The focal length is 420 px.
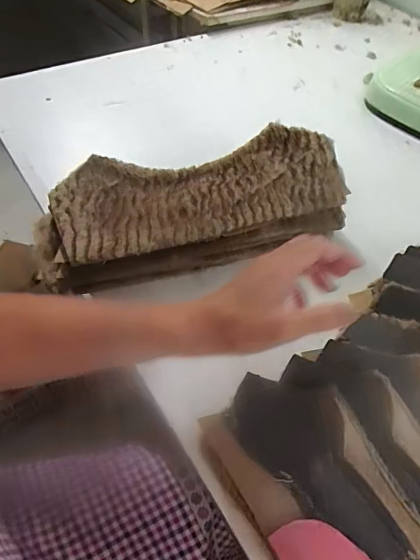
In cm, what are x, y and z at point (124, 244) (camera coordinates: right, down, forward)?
(-9.1, -3.7, 44.6)

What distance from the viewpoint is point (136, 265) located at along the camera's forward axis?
1.512 feet

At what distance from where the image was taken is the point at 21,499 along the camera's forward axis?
1.313 feet

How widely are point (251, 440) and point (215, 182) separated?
0.297 metres

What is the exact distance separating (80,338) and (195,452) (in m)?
0.152

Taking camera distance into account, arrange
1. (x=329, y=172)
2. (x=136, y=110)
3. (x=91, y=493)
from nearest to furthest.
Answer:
(x=91, y=493) < (x=329, y=172) < (x=136, y=110)

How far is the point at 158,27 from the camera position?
1569 millimetres

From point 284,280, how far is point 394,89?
0.589 m

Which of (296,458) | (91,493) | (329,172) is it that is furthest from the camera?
(329,172)

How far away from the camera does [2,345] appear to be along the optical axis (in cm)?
34.4

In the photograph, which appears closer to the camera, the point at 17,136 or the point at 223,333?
the point at 223,333

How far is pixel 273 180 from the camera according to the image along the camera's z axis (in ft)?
1.650

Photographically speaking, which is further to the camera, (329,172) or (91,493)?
(329,172)

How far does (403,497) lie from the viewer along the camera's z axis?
0.316m

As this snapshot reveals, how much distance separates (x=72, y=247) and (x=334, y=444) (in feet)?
1.029

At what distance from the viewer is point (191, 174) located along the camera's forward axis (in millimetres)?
511

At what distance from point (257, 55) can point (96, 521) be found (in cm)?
87.7

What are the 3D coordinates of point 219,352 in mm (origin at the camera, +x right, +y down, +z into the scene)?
(7, 56, 328)

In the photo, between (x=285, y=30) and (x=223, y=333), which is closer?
(x=223, y=333)

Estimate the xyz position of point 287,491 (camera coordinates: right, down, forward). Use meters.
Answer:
(0.064, 0.173, 0.344)

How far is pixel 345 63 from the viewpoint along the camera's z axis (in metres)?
0.883

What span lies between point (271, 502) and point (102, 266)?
283mm

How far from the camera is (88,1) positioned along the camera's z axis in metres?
2.185
